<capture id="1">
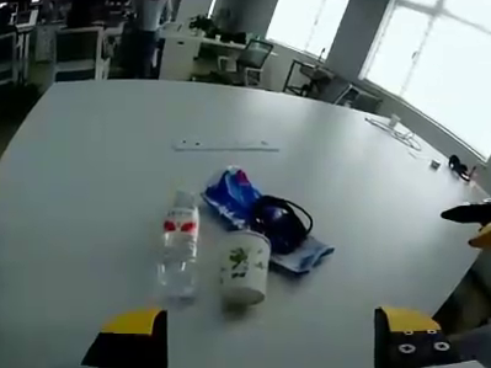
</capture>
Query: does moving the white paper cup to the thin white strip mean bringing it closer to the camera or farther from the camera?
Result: Farther
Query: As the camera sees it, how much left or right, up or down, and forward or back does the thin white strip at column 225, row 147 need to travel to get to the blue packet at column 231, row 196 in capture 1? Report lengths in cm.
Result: 4.9 cm to the right, 12.6 cm down, 20.6 cm back
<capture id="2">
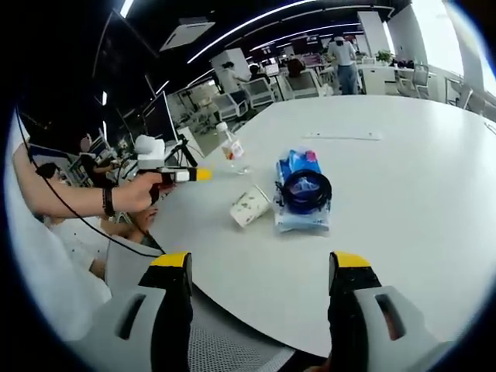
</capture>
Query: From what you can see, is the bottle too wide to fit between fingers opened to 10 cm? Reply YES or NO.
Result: NO
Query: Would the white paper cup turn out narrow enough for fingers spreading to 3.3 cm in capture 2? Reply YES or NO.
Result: NO
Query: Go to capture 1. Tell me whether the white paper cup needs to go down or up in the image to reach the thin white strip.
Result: Up
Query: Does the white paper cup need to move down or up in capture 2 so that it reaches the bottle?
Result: Up
